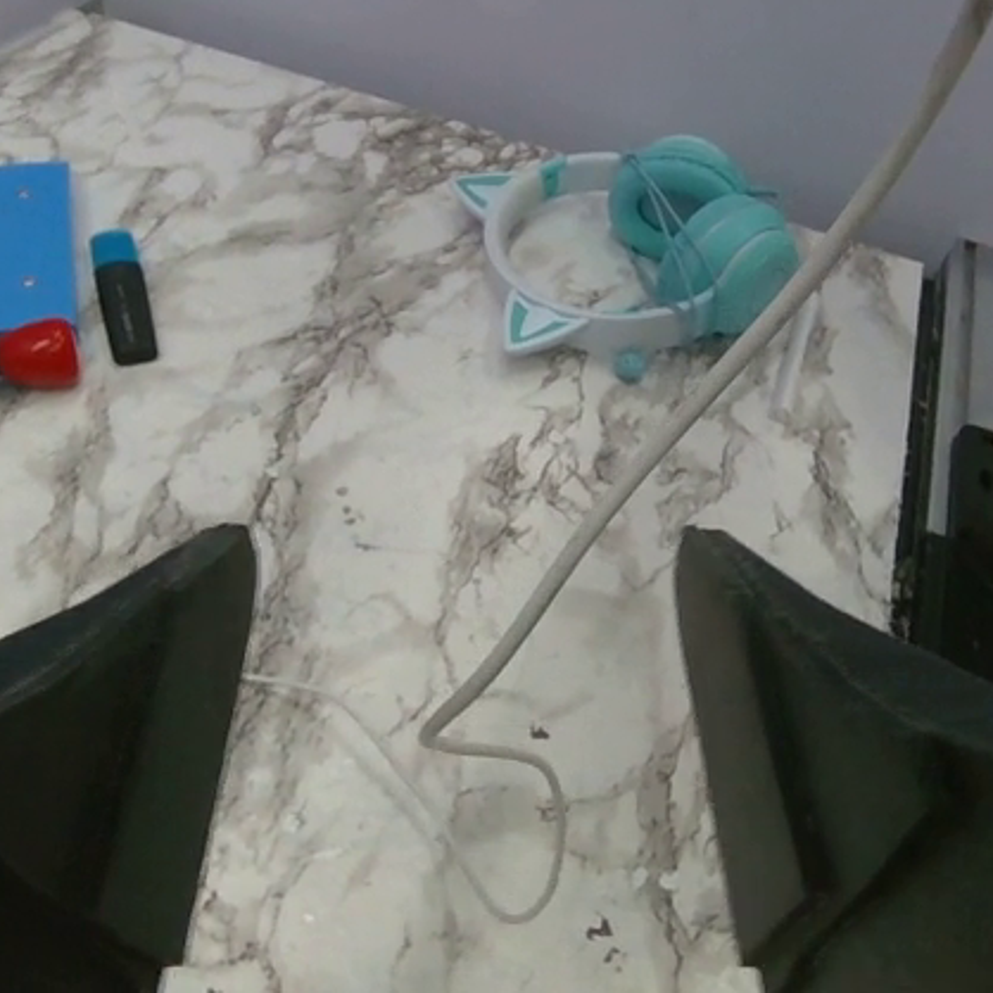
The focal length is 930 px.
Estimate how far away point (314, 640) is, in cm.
41.0
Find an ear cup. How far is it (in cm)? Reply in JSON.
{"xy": [685, 167], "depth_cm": 58.1}
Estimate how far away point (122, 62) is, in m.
0.736
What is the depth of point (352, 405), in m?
0.511
